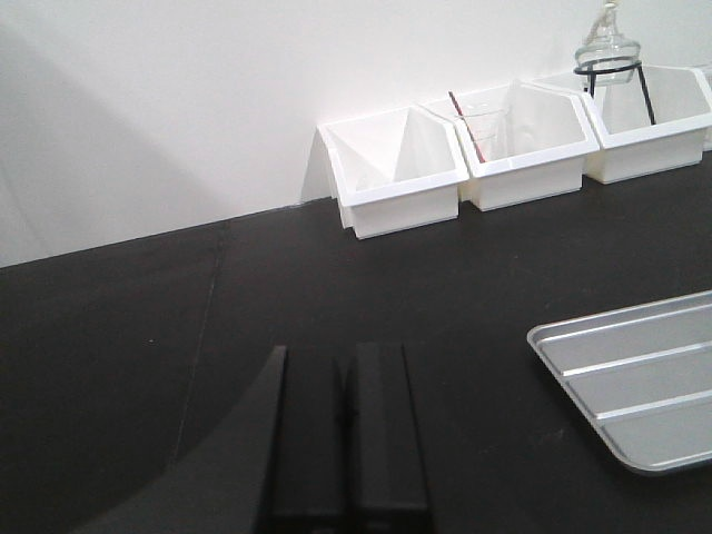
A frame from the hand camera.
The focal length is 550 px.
The depth of the point at [599, 350] is 15 inches.
From the viewpoint of this photo, the point at [562, 227] is 24 inches away.
In the real scene, the point at [404, 201] and the point at [599, 350] are separated by 12 inches, point to point.
From the silver tray at [623, 384] to the point at [526, 447] it is 3 inches.
The silver tray at [623, 384] has a depth from the camera of 14 inches.
Going straight from the point at [562, 227] to the point at [46, 111] covers 27 inches.
The camera sees the point at [404, 201] at a depth of 26 inches.
